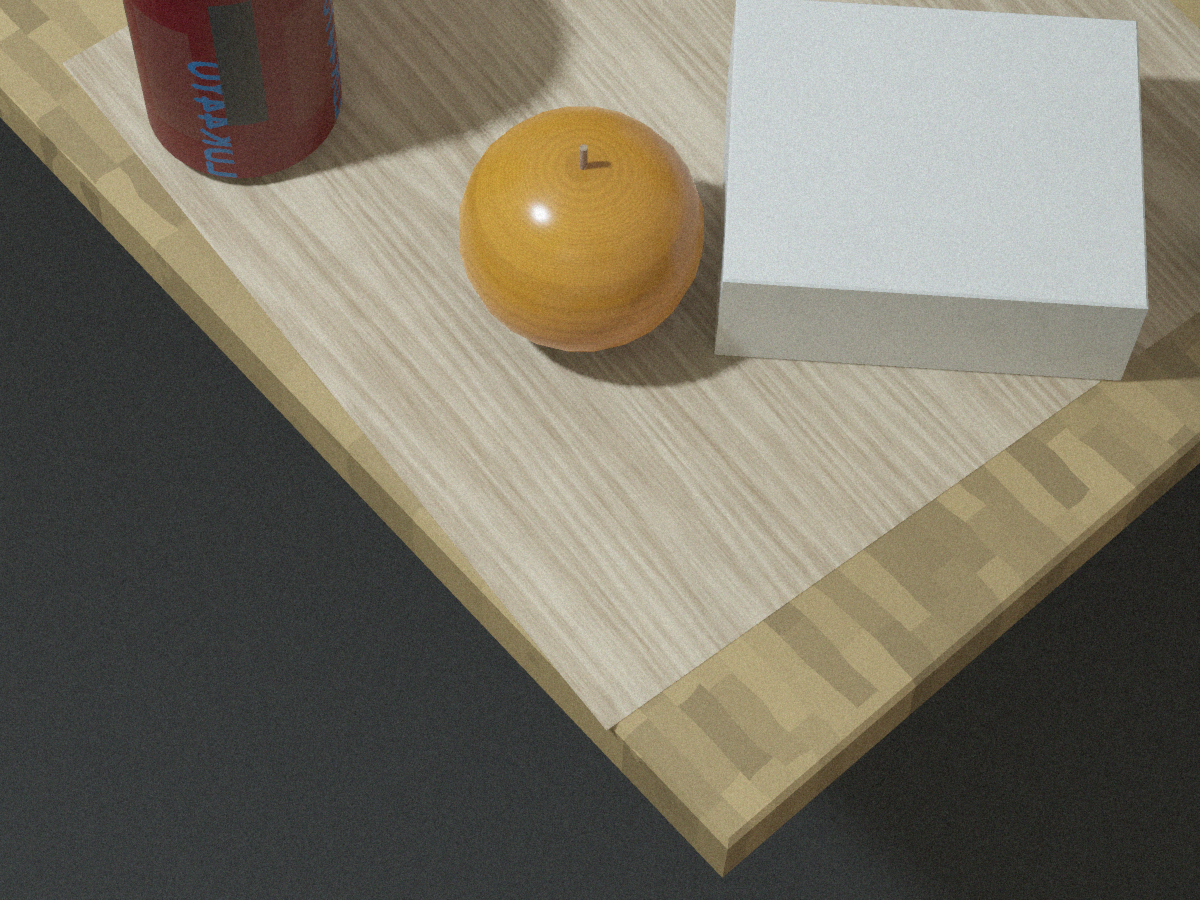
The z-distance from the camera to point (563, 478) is 862 mm.
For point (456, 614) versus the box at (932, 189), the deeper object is point (456, 614).
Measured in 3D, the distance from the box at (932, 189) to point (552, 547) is 164 mm.
